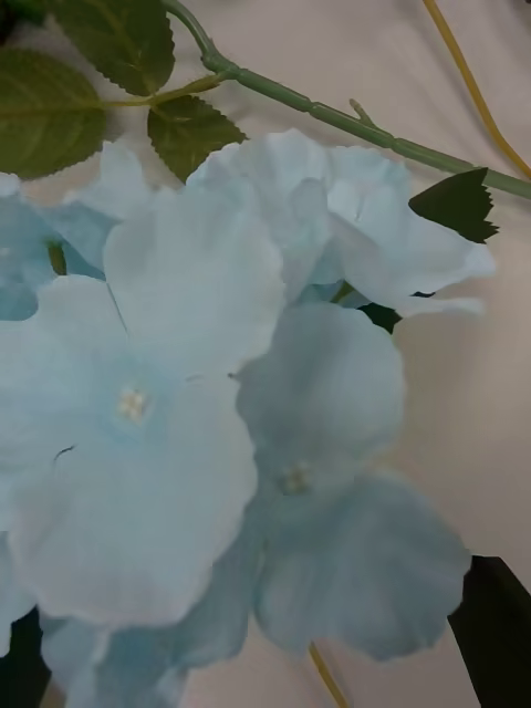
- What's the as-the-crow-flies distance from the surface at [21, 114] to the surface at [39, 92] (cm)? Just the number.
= 1.1
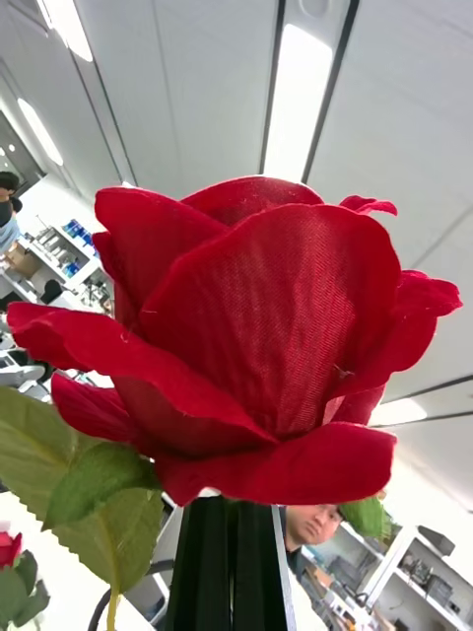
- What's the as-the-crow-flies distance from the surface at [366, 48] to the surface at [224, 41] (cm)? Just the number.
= 92.4
